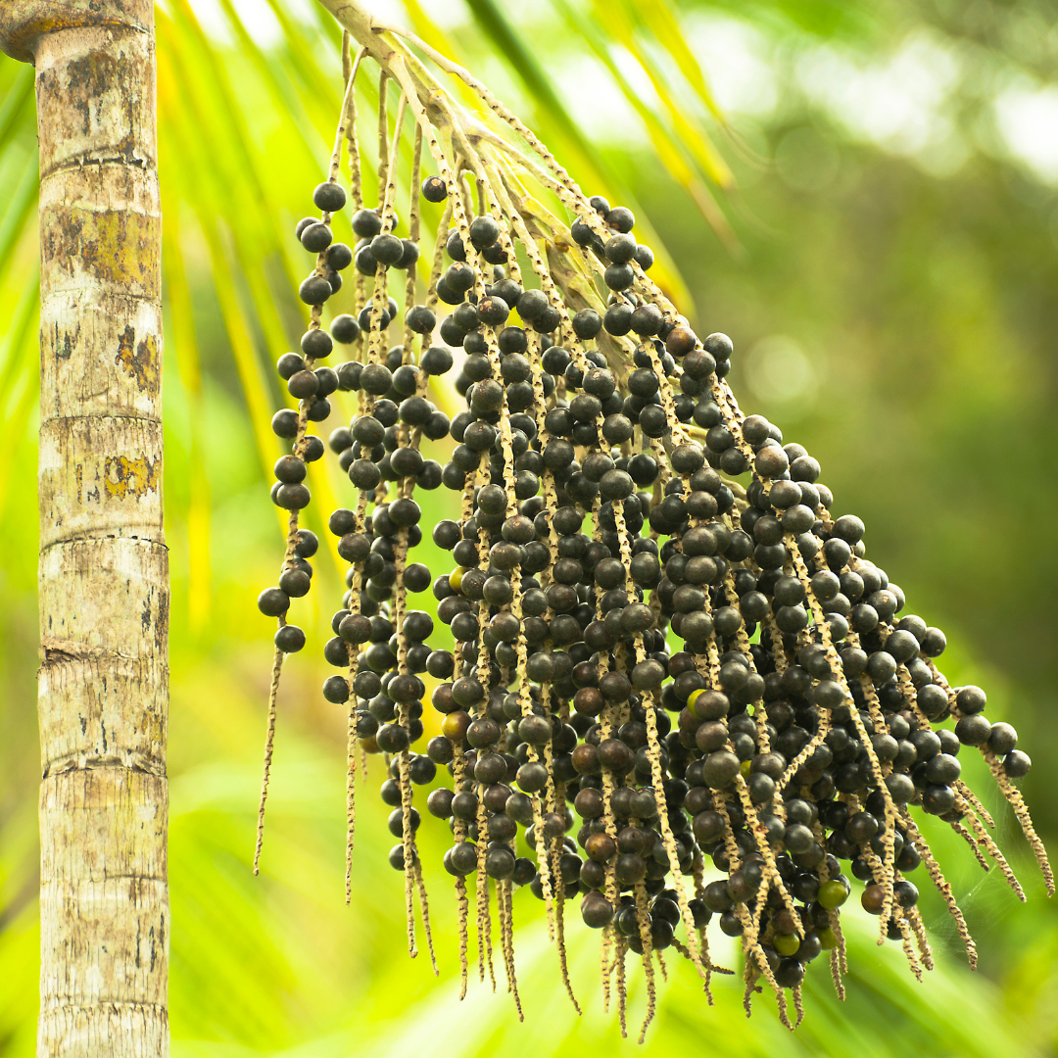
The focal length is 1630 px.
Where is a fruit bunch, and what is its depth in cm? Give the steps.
Location: (606, 593)
Edges: (347, 89), (836, 978)
Apparent size = sqrt((836 - 347)^2 + (978 - 89)^2) = 1015 px
Physical size ≈ 36.0 cm
Depth = focal length * physical size / apparent size = 1630 * 36.0 / 1015 = 57.8 cm
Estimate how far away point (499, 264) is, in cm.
60.6
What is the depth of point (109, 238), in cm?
57.7
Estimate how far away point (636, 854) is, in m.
0.554
